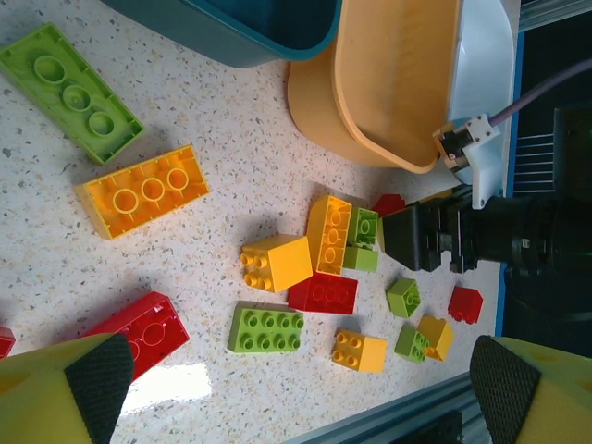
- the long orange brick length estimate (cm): 6.5
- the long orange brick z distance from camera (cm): 19.8
